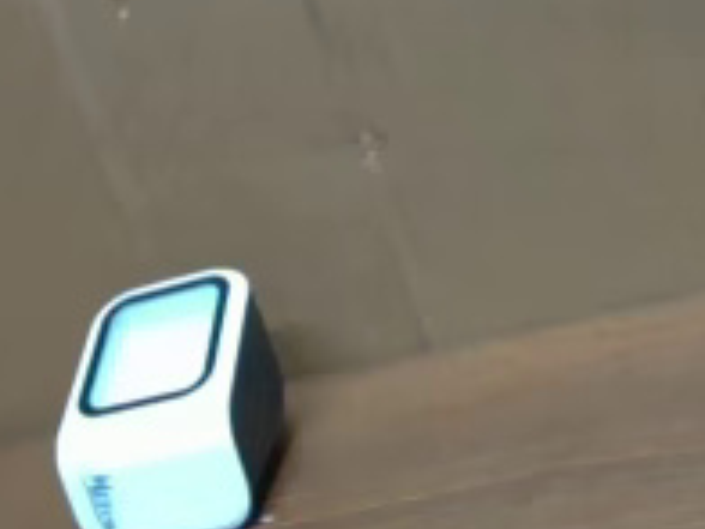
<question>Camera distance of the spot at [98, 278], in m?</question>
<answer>0.688 m</answer>
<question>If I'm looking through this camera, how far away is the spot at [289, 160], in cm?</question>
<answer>63.3 cm</answer>
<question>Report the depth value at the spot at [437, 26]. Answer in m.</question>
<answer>0.588 m</answer>
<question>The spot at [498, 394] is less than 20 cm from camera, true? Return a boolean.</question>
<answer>false</answer>
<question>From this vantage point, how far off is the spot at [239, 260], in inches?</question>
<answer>26.1 in</answer>
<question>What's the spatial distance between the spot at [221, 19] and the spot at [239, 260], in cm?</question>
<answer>13.2 cm</answer>
